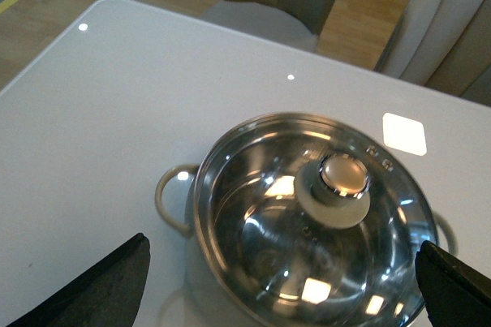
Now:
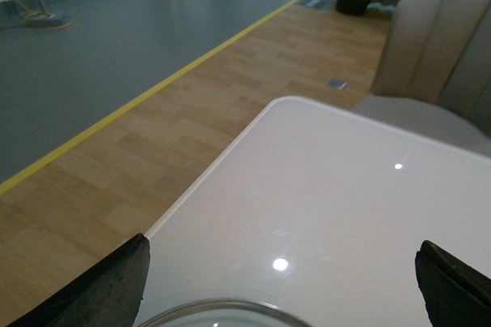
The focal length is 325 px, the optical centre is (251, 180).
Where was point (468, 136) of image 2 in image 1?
[298, 33]
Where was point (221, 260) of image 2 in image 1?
[52, 112]
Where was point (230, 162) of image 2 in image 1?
[57, 52]
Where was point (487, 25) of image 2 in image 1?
out of view
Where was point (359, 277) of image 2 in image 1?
[147, 113]
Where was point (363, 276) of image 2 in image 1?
[151, 112]
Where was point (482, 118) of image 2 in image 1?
[308, 17]
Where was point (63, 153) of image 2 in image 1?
out of view
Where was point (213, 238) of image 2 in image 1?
[45, 101]
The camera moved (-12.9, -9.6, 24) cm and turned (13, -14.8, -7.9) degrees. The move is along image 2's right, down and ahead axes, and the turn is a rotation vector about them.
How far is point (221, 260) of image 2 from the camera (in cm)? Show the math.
In image 1: (52, 112)
Lens distortion: small
Without the rotation = (52, 112) rotated by (-13, 14.8, 7.9) degrees = (162, 172)
Disparity in y = 172 − 260 = -88 px
Pixels from centre = 172 − 180 = -8 px
Depth = (focal length × move down − pixels from centre × move ahead) ÷ disparity = (325 × (-9.6) − (-8) × 24) ÷ (-88) = (-3120 − (-192)) ÷ (-88) = -2928 ÷ (-88) = 33.3 cm
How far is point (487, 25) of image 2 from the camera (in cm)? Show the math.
In image 1: out of view, so can't triangulate
Estimated depth ≈ 101.2 cm
